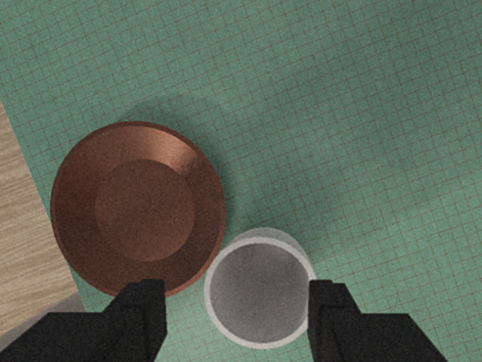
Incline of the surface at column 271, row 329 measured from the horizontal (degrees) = 89 degrees
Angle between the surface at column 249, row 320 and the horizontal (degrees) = 87 degrees
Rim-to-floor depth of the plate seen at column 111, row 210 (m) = 0.014 metres
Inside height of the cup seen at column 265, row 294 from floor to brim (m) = 0.070 metres
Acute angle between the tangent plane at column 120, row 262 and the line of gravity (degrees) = 61 degrees
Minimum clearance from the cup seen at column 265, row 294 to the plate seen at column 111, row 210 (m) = 0.010 metres
